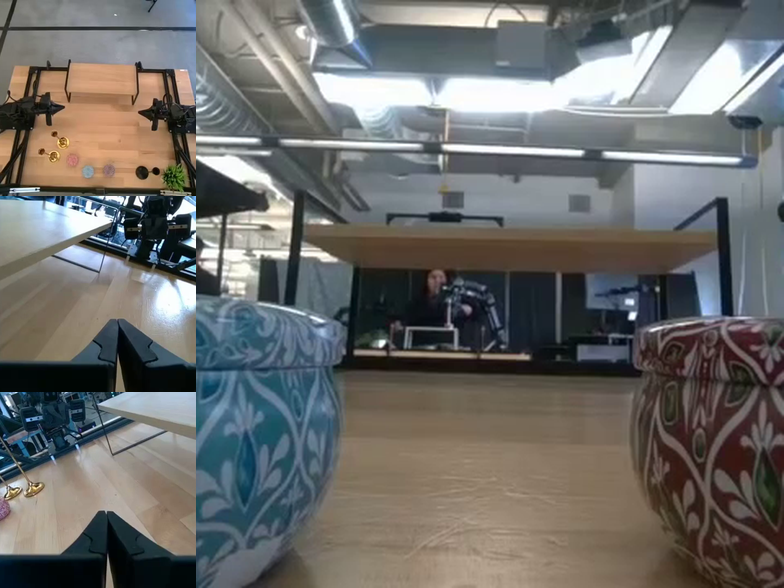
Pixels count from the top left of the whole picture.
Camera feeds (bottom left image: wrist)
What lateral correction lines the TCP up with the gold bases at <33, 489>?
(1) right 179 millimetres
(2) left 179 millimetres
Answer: 2
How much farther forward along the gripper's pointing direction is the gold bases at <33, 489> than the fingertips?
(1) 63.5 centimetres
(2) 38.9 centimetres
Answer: 2
